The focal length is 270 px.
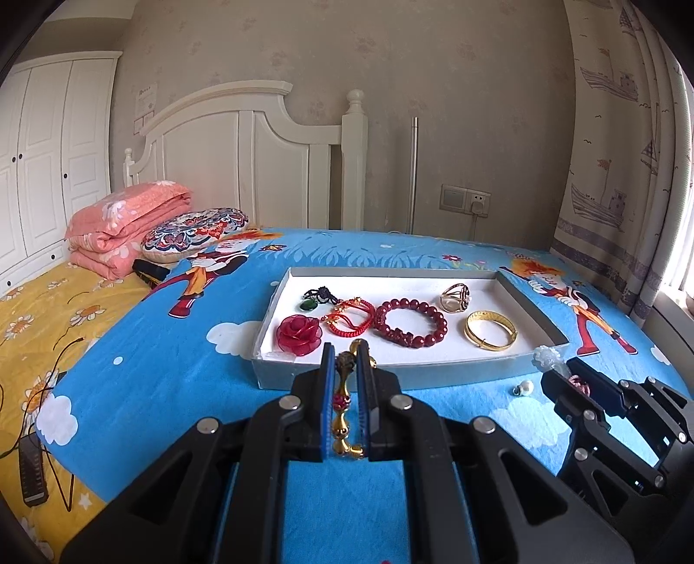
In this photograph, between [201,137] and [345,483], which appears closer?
[345,483]

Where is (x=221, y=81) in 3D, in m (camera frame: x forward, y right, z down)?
(0.860, -0.572, -0.938)

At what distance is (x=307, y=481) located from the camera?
0.427 ft

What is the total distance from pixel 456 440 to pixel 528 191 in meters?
0.965

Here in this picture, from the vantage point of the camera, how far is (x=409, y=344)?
9.54 inches

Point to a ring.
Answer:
(456, 297)

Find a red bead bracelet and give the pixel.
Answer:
(410, 323)

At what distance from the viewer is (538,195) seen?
0.715 metres

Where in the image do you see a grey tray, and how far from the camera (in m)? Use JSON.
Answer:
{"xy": [448, 377], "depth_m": 0.194}

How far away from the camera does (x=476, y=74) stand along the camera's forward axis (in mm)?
609

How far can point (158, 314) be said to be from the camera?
28.0 centimetres

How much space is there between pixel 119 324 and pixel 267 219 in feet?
2.733

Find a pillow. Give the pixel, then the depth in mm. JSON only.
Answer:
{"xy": [195, 234], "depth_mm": 654}

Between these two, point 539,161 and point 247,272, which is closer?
point 247,272

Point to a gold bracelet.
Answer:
[345,405]

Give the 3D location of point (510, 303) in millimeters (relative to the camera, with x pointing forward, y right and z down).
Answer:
(305, 216, 23)

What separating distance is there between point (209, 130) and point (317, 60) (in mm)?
550

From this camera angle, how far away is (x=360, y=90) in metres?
0.755

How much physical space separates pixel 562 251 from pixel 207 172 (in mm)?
1365

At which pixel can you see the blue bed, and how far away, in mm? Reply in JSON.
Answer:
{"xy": [174, 373], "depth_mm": 199}

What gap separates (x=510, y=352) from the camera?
0.759 feet

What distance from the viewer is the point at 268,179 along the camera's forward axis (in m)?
0.949

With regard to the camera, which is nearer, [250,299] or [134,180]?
[250,299]
